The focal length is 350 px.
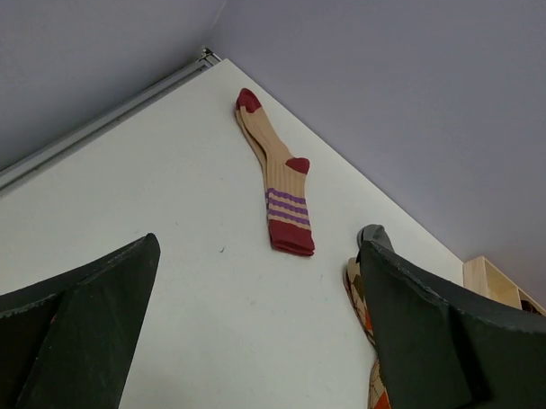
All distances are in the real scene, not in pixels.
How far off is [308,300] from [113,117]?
389 mm

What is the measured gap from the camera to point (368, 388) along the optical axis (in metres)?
0.479

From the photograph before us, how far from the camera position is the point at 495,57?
0.558 m

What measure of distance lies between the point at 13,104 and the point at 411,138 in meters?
0.633

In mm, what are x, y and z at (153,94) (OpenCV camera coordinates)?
(-198, -182, 580)

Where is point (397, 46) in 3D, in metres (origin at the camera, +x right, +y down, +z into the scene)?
(0.214, -0.273, 0.604)

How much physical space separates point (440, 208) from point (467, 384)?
76.0 centimetres

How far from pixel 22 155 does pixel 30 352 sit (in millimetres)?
445

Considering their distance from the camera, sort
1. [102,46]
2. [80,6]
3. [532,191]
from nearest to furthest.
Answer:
[80,6] < [102,46] < [532,191]

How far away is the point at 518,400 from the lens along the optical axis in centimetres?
5.7

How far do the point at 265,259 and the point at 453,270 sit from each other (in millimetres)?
486

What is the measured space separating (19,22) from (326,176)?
521 mm

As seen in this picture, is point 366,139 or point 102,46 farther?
point 366,139

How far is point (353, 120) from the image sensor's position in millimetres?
713

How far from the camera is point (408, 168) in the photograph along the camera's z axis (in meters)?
0.728

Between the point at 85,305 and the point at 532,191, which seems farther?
the point at 532,191

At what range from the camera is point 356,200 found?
705 mm

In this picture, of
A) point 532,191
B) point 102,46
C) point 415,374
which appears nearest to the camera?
point 415,374

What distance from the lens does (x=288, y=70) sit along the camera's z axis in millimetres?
703

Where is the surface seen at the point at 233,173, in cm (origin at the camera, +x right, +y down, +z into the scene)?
(-6.3, -5.0, 56.1)

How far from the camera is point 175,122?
552 millimetres

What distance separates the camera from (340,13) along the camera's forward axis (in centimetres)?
60.6

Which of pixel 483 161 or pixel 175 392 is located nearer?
pixel 175 392
